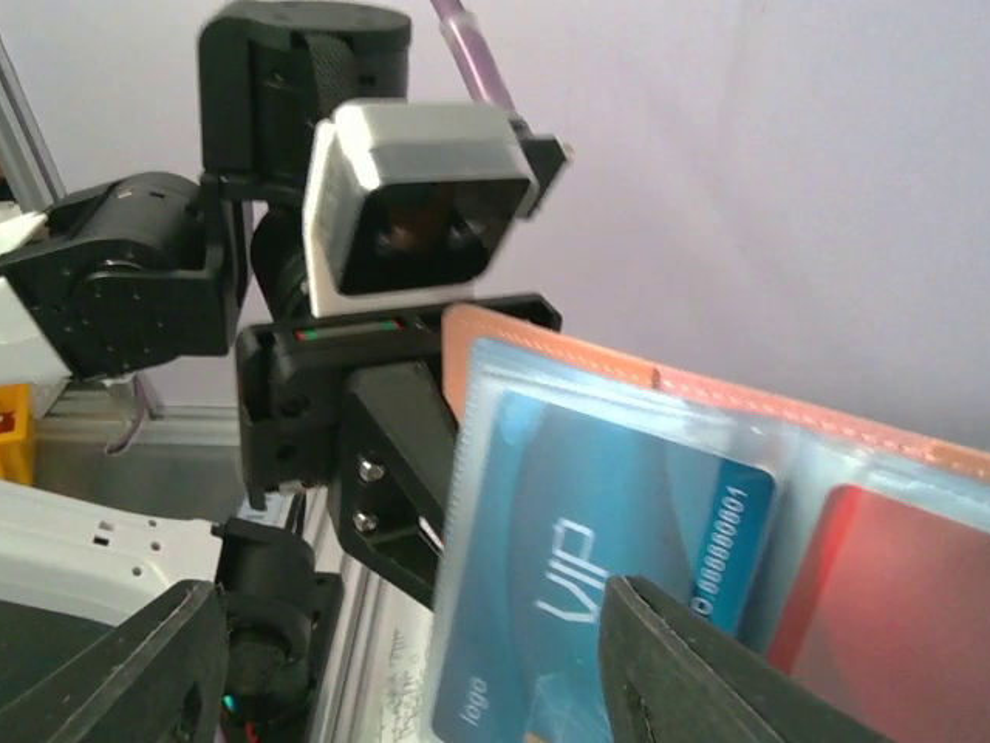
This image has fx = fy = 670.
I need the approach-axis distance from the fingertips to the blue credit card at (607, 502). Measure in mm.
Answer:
29 mm
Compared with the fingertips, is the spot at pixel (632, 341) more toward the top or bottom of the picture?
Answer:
top
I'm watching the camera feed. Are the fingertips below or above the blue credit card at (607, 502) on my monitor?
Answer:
below
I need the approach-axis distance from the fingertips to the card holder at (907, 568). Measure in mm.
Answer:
7 mm
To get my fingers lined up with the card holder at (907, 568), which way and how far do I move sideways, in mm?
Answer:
right: 73 mm
